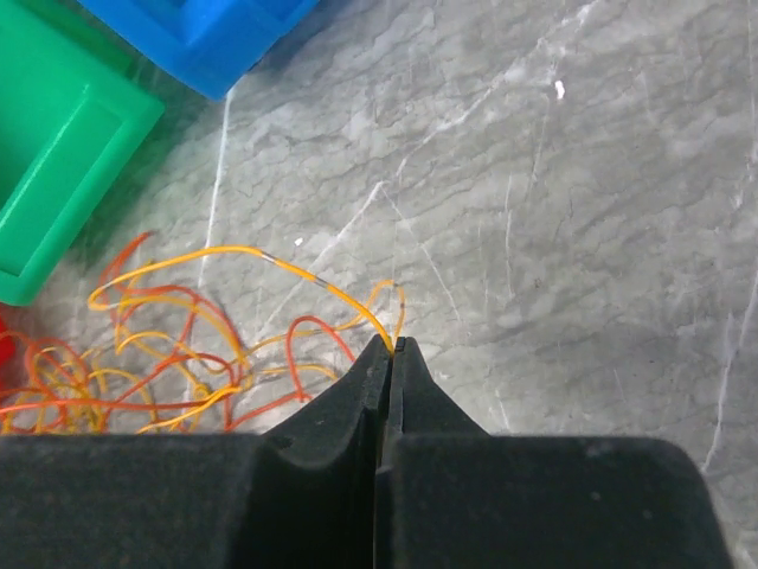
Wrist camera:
If the camera turned toward the blue bin at pixel (x=203, y=38) and badly overshot, from which edge of the view would the blue bin at pixel (x=203, y=38) leave, right or left?
right
On a centred gripper, which side is a bumper pad against the green bin at pixel (x=29, y=119) least needed, right or left?
right
